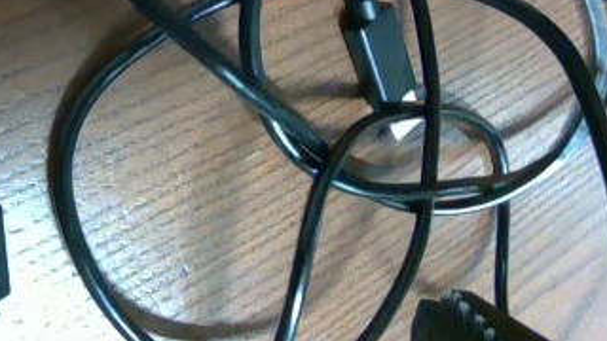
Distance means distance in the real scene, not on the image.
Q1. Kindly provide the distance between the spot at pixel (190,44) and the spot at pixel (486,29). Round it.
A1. 0.12 m

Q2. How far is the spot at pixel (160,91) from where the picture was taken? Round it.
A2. 0.14 m

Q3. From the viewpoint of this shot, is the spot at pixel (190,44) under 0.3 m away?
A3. Yes

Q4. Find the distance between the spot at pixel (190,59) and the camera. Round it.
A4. 0.14 m

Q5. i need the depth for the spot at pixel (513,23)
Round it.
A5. 0.22 m

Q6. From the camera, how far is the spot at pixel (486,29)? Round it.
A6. 0.21 m

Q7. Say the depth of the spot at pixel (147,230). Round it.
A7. 0.15 m

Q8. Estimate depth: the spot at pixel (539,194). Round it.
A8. 0.26 m

